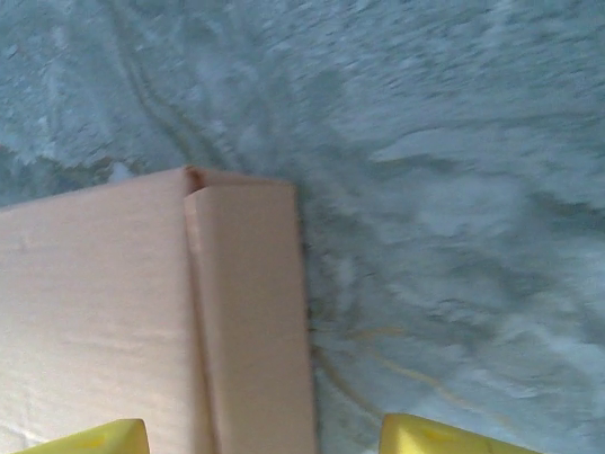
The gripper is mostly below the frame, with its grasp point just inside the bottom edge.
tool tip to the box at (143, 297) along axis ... 3.1 centimetres
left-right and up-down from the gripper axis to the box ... left 3.1 centimetres, up 1.7 centimetres
